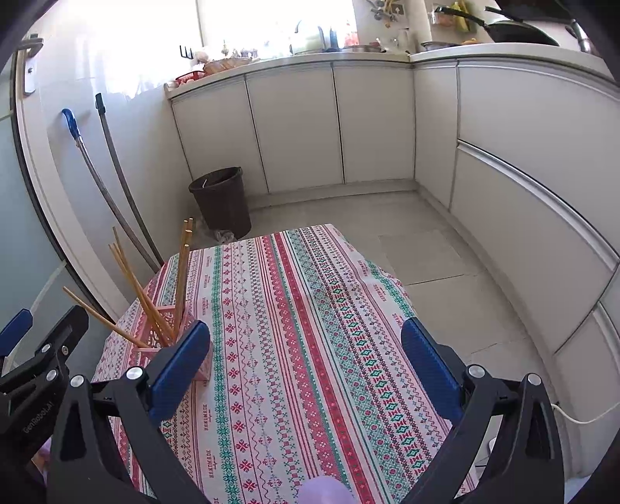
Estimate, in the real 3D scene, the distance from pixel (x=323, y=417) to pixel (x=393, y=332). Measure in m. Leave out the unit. 0.163
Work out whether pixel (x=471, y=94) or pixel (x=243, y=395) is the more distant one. pixel (x=471, y=94)
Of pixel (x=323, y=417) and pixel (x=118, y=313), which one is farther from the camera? pixel (x=118, y=313)
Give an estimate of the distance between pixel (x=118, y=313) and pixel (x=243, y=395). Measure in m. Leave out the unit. 0.426
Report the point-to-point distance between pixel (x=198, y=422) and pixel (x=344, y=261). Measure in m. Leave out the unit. 0.384
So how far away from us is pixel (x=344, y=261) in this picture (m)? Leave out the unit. 0.468
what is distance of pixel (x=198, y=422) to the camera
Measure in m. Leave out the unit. 0.249
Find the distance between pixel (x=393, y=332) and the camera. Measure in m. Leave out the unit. 0.332
